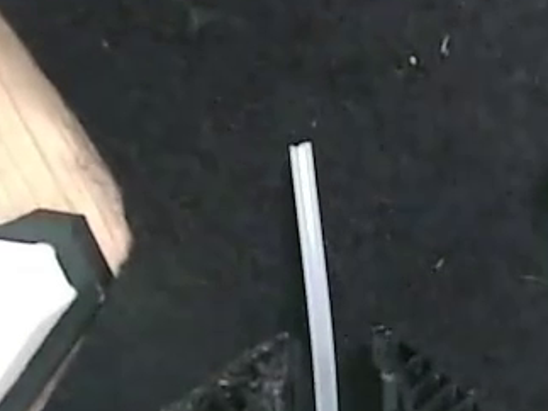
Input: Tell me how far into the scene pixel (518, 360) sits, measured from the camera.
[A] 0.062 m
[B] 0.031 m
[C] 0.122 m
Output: C
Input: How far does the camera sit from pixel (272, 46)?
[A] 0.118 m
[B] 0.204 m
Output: A
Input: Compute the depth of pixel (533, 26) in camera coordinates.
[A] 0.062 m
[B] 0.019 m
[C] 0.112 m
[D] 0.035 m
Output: C
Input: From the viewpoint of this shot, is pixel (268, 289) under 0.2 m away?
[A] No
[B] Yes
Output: B
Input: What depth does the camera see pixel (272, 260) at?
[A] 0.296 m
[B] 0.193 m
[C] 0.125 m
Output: C
